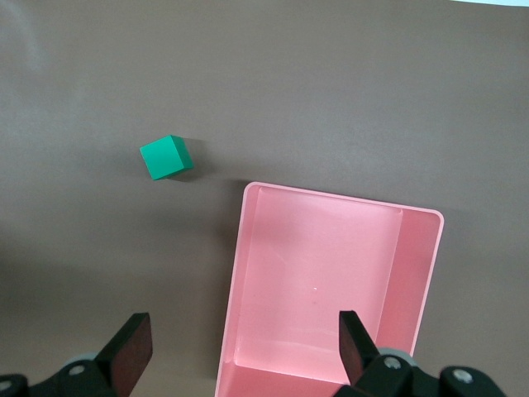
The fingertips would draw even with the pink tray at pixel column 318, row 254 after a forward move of 320 millimeters.
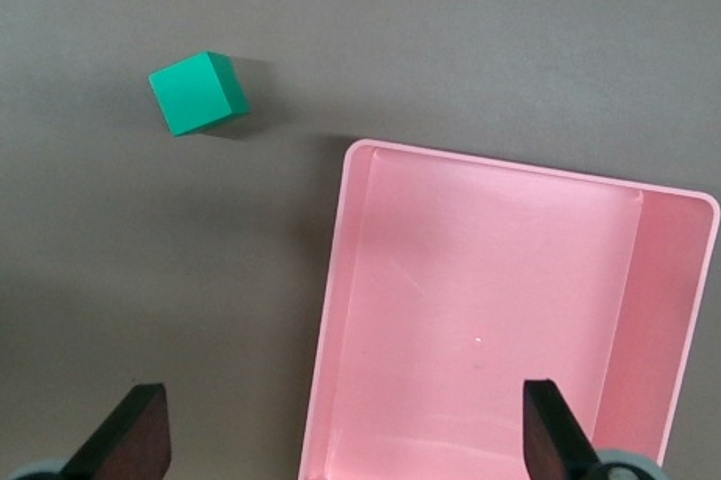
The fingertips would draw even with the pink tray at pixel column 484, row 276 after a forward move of 322 millimeters.
